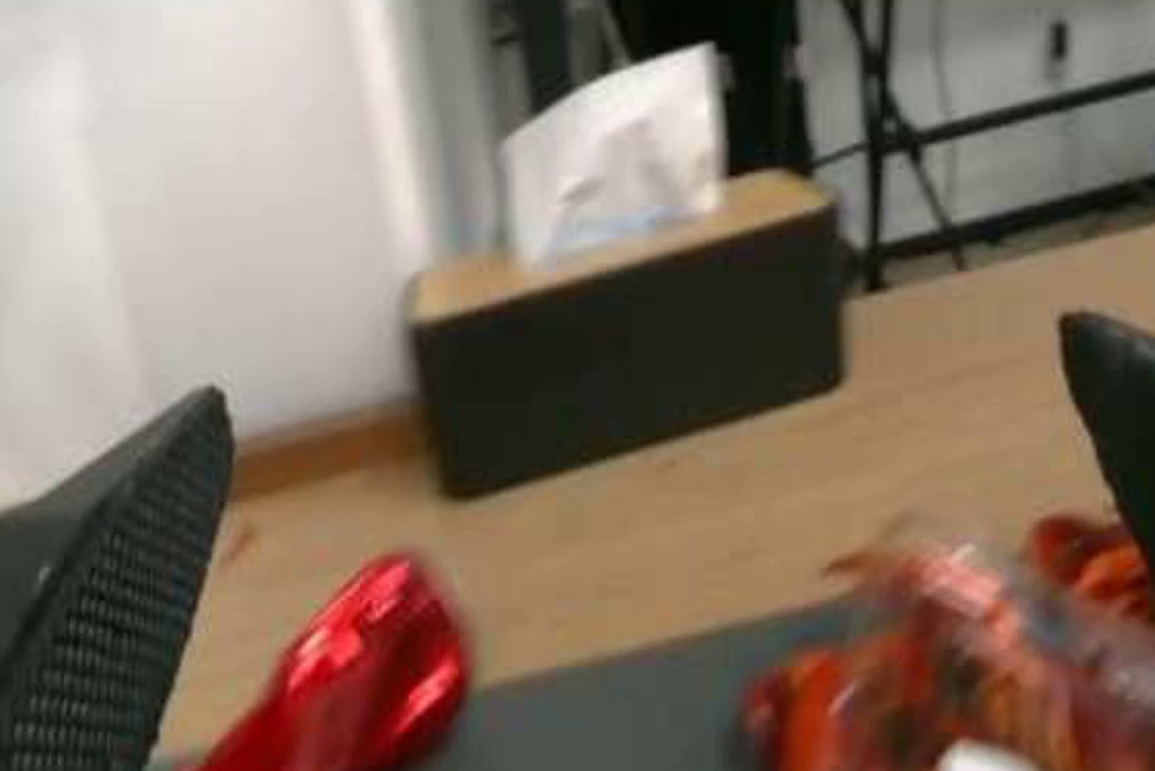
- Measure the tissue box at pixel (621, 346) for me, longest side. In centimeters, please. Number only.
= 22.3
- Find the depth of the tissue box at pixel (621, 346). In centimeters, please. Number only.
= 52.1
